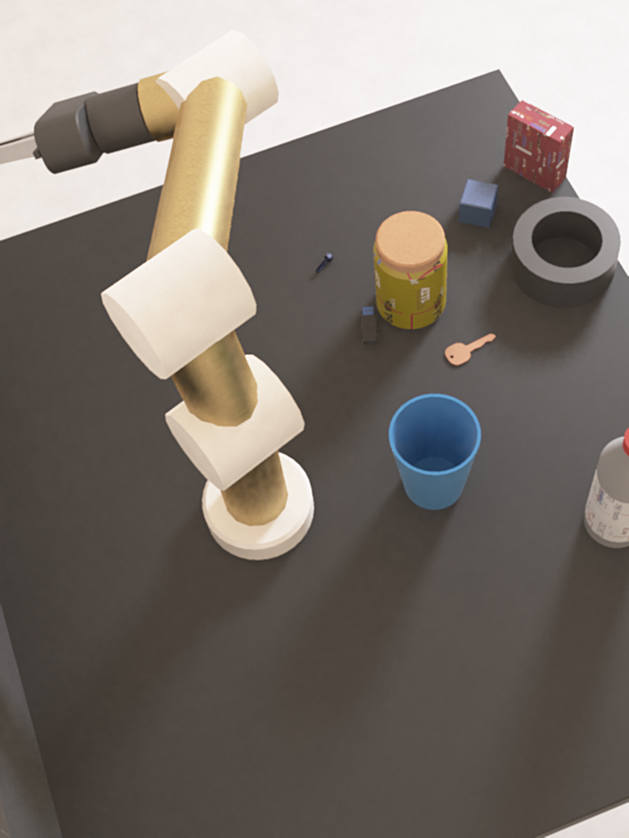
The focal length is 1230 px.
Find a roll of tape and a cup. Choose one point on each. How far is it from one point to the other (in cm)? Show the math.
Roll of tape: pixel (572, 226), depth ≈ 136.7 cm
Cup: pixel (434, 448), depth ≈ 125.2 cm
Gap in the image plane ≈ 29.4 cm
Depth gap = 136.7 - 125.2 = 11.5 cm
Total distance = sqrt(gap in the image plane^2 + depth gap^2) = sqrt(29.4^2 + 11.5^2) = 31.6 cm
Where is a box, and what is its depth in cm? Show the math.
Position in the image: (538, 146)
Edges: (506, 129), (569, 162)
Size in the image = sqrt((569 - 506)^2 + (162 - 129)^2) = 71 px
Real size ≈ 8.0 cm
Distance from the camera = focal length * real size / size in the image = 1230 * 8.0 / 71 = 138.6 cm
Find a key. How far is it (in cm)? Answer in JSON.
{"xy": [464, 351], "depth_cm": 132.4}
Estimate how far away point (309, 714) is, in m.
1.154
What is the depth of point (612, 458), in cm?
110.0
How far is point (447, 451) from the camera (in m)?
1.250
